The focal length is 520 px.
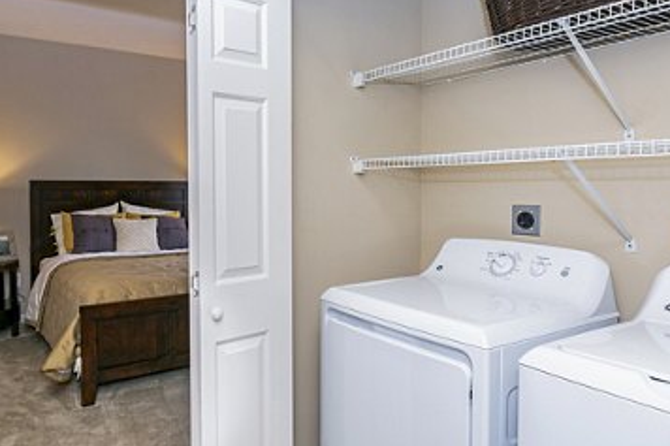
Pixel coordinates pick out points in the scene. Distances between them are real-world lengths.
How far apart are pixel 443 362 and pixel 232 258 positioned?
2.16 feet

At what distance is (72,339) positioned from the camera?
9.61ft

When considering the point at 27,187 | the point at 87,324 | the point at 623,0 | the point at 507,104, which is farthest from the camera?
the point at 27,187

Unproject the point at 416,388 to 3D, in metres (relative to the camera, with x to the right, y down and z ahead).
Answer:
(0.20, 0.44, 1.42)

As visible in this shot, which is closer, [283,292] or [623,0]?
[623,0]

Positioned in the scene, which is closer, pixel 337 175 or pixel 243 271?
pixel 243 271

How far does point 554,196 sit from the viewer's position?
6.10 feet

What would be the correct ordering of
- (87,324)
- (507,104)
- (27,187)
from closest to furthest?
1. (507,104)
2. (87,324)
3. (27,187)

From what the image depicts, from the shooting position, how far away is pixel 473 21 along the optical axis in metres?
2.03

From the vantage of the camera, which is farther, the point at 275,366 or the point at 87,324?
the point at 87,324

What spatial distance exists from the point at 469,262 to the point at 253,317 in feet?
2.61

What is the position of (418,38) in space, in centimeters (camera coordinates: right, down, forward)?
(34, -78, 223)

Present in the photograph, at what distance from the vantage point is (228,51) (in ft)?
4.96

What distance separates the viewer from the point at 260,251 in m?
1.65

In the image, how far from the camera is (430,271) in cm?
200

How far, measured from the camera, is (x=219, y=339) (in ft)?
5.07

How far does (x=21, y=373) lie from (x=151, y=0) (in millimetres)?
2655

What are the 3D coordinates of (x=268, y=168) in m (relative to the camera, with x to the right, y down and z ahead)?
(-0.22, -0.18, 1.64)

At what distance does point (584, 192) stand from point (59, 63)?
14.9 feet

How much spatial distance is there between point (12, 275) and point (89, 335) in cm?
179

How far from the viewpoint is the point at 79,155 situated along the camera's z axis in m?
4.69

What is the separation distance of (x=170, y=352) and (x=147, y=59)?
3283mm

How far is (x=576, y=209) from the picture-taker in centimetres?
181
